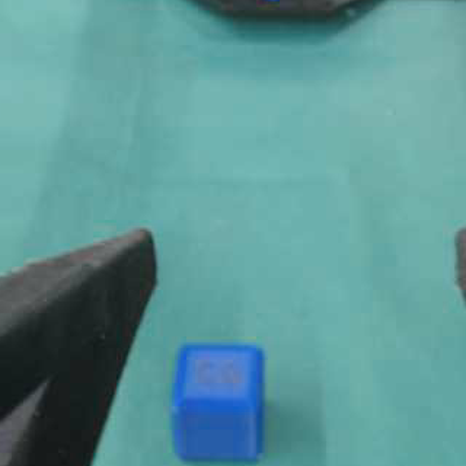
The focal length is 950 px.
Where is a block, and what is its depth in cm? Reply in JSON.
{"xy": [220, 401], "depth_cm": 40.1}
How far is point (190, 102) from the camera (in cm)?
62.6
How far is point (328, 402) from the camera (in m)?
0.452
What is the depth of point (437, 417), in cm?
45.0
